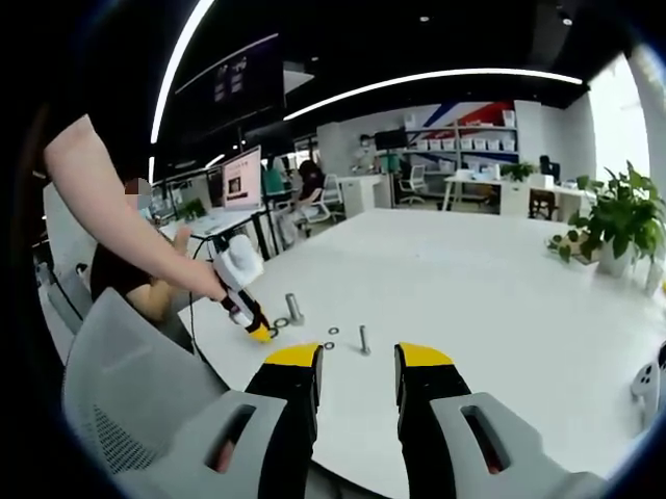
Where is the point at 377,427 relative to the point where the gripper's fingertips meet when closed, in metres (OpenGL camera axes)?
(0.022, -0.172, -0.078)

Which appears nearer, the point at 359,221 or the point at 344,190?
the point at 359,221

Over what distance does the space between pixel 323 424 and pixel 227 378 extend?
0.633 ft

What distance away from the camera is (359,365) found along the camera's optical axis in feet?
1.030

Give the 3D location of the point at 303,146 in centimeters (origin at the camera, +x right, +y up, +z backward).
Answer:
(-144.2, 307.9, -603.2)

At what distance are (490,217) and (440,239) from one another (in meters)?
0.429

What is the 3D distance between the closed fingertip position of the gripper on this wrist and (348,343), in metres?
0.265

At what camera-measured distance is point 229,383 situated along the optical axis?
0.280 meters

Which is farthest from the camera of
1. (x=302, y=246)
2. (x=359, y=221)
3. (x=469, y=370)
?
(x=359, y=221)

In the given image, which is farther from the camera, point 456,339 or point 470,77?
point 470,77

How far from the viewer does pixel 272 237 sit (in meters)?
2.178

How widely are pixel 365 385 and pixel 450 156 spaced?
210.85 inches

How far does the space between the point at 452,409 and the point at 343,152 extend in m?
6.267

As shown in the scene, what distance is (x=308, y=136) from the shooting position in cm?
597.2

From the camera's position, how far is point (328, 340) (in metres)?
0.377

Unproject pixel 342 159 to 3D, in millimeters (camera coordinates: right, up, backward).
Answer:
(-227, 2461, -5780)

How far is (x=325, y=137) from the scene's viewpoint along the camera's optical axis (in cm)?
574.0

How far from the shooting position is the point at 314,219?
2631mm

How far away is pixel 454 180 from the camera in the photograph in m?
2.720

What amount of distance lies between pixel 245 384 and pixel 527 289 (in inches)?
24.55

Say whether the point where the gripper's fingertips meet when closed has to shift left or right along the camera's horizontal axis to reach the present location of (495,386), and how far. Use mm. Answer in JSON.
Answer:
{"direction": "right", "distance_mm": 197}

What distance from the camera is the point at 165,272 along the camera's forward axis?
0.230m

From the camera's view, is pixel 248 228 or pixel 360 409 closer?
pixel 360 409

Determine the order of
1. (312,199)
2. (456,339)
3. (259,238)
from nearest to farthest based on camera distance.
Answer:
(456,339)
(259,238)
(312,199)

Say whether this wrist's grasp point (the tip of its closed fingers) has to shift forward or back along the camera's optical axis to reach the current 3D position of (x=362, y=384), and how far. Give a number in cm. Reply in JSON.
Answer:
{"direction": "forward", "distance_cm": 15.1}

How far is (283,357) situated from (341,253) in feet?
2.210

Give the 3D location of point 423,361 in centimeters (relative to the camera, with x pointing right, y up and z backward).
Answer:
(3.2, -5.1, -8.6)
